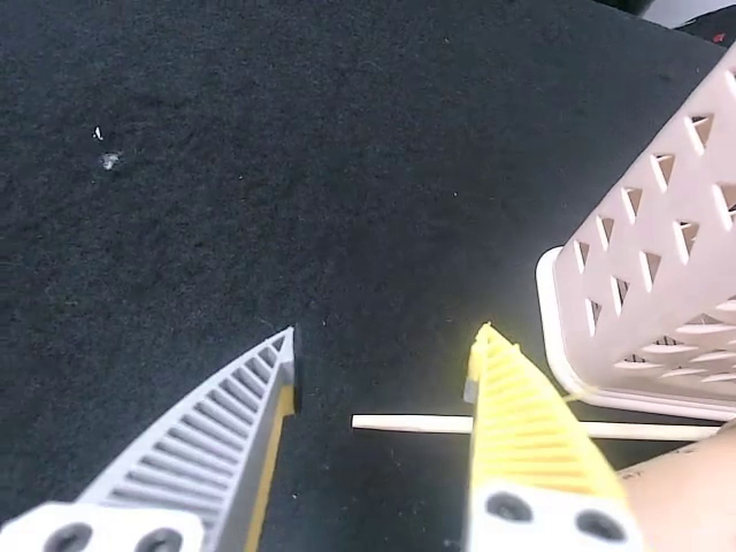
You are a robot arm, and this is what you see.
Input: What's the camera depth reading for the spot at pixel (621,388)? A rough figure will do.
Output: 196 mm.
Input: Find the distance between the single chopstick at pixel (414,424) and the spot at pixel (60,403). A rough figure will do.
Output: 121 mm.
Input: How far off is the single chopstick at pixel (414,424) from whoever took this picture? A rough figure will do.
Output: 188 mm.
Input: what's the real distance the spot at pixel (250,330) to the spot at pixel (524,46)
A rough figure will do.
Output: 254 mm.
Input: Between the spot at pixel (59,23) and the spot at pixel (626,415), which is nearer the lens?
Output: The spot at pixel (626,415).
Input: I'd like the distance from the camera to the spot at pixel (60,403). A rough figure will do.
Output: 175 mm.
